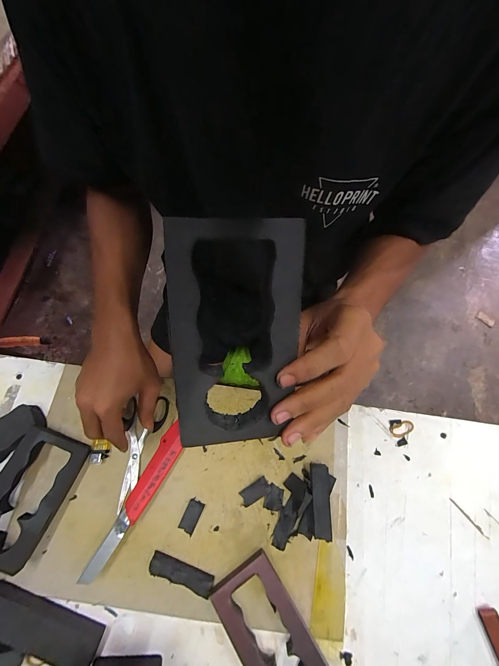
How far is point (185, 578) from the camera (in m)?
0.33
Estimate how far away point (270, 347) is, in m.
0.16
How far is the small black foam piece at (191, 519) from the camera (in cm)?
35.2
